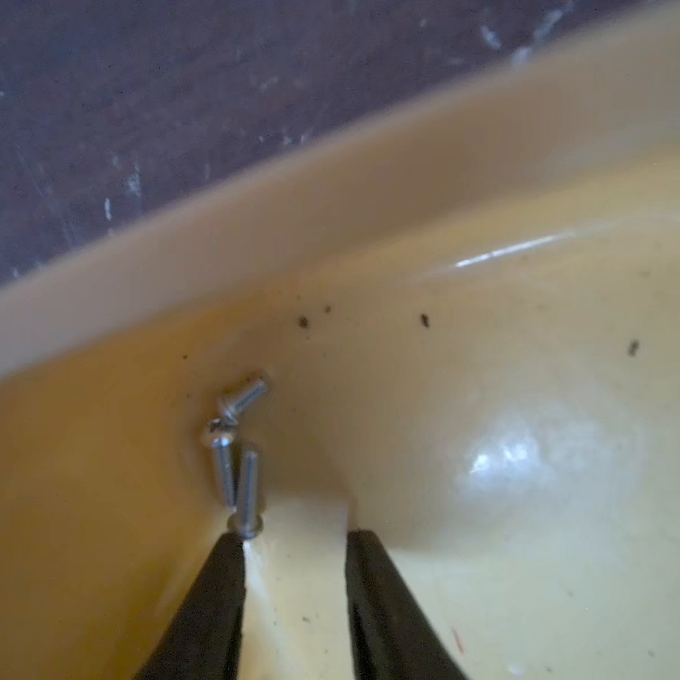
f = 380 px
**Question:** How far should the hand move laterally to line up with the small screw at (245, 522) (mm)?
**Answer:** 12 to the left

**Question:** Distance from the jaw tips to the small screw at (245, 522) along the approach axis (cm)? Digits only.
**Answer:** 0.8

